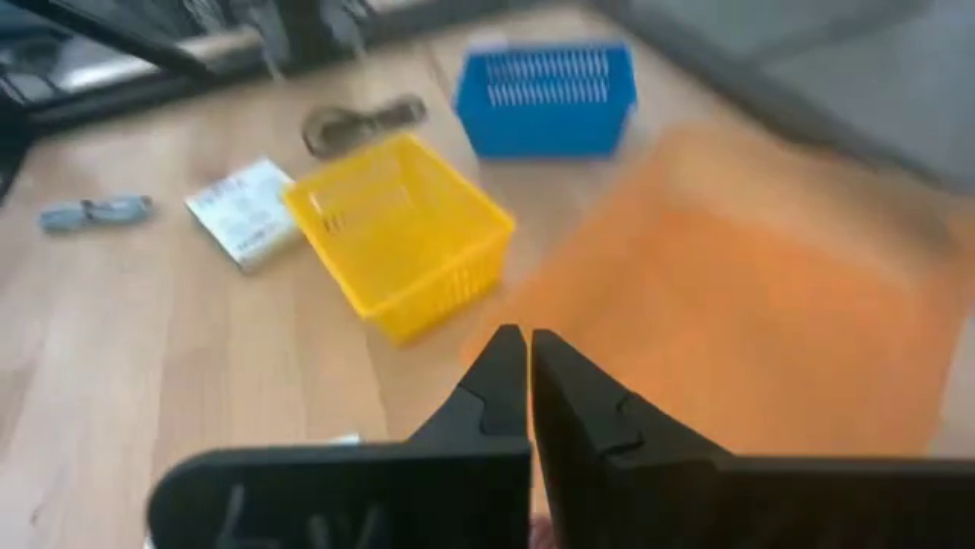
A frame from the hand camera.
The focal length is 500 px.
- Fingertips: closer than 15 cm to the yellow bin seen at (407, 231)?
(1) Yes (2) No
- (2) No
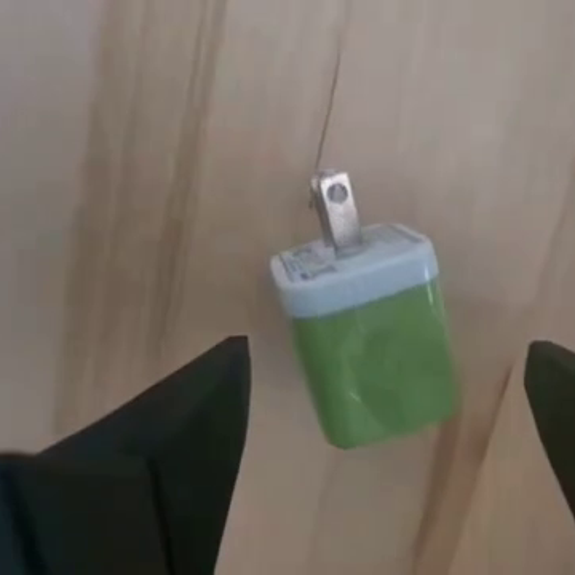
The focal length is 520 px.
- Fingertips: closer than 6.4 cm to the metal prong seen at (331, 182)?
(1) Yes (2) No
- (1) Yes
